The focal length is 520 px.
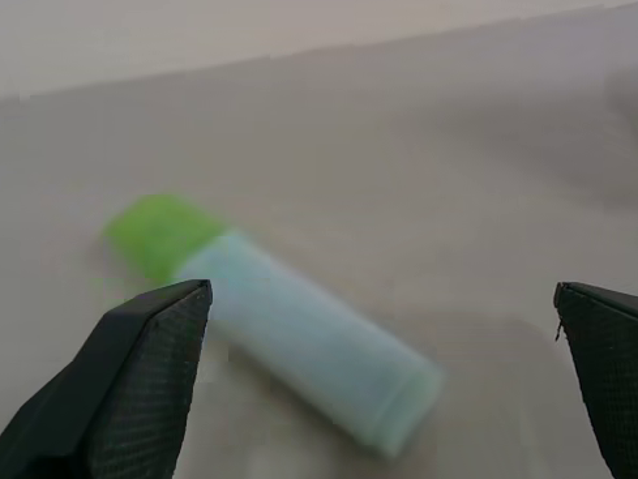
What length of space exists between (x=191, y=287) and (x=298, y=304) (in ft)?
0.150

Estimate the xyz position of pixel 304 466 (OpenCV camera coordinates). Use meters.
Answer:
(-0.003, 0.050, 0.111)

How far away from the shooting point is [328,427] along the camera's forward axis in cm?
11.9

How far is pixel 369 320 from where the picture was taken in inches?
5.27

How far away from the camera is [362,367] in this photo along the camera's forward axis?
0.119m

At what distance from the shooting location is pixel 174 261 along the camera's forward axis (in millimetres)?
152

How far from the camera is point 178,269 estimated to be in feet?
0.491

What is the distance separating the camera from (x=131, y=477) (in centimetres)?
6.6

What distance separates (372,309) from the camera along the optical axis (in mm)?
137

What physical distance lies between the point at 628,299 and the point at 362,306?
0.071 meters

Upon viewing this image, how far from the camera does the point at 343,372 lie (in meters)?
0.119

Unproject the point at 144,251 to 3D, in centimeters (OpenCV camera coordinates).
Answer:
(-5.3, 0.4, 16.0)

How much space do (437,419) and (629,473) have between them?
1.84 inches

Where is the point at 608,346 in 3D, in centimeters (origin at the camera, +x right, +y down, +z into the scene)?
(4.7, 1.7, 8.0)

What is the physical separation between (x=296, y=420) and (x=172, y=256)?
0.205 ft

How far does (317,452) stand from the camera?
0.114 m
